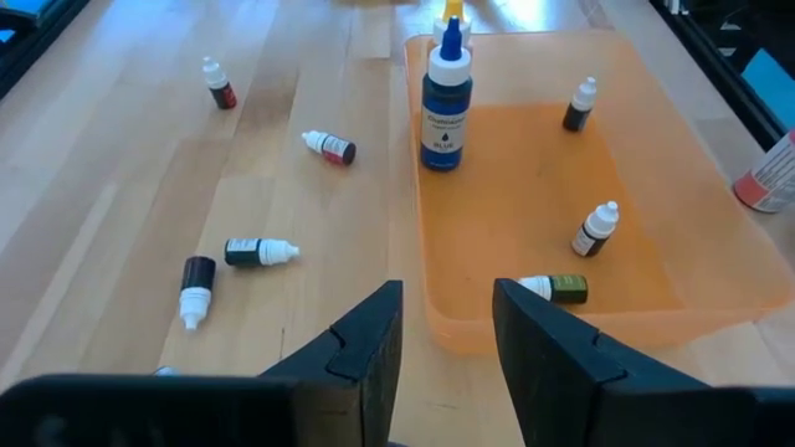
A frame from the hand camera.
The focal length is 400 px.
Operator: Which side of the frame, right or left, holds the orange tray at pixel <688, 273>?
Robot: right
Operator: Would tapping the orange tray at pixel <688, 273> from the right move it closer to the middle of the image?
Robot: yes
